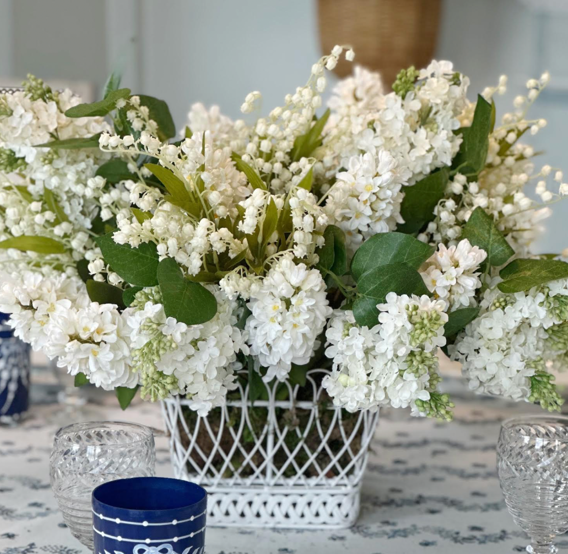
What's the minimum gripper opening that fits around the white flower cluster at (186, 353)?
9.3cm
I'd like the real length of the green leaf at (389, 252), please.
7.0cm
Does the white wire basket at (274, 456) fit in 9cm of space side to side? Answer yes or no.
no
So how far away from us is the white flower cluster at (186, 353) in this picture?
96.3cm
